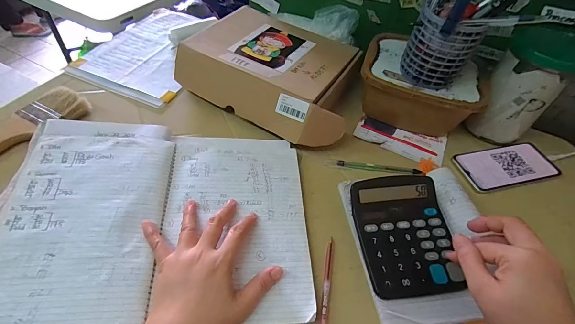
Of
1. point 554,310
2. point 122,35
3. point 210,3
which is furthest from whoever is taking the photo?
point 210,3

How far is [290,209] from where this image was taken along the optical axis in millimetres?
418

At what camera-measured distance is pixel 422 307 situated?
1.165 ft

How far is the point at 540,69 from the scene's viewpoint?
0.450 m

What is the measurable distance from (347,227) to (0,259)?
40.4cm

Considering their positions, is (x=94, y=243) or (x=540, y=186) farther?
(x=540, y=186)

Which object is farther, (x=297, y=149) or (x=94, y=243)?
(x=297, y=149)

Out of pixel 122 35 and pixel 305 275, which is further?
pixel 122 35

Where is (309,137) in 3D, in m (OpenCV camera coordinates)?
(0.033, -0.037, 0.480)

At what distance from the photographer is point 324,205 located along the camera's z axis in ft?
1.448

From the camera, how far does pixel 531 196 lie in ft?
1.759

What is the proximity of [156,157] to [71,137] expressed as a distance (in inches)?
4.86

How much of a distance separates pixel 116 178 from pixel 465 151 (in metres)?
0.538

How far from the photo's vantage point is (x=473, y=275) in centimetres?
30.8

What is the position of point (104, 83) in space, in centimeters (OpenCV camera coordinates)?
(-32.9, -14.1, 55.2)

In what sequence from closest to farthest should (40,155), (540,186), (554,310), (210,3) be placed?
(554,310) < (40,155) < (540,186) < (210,3)

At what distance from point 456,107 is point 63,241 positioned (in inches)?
21.62

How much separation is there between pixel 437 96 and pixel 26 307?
22.54 inches

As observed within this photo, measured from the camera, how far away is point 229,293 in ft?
1.027

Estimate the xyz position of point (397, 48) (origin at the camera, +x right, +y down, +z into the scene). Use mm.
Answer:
(191, -198, 555)

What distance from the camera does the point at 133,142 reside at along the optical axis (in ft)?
1.429

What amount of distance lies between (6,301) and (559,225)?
0.708 metres

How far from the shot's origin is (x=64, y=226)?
13.92 inches
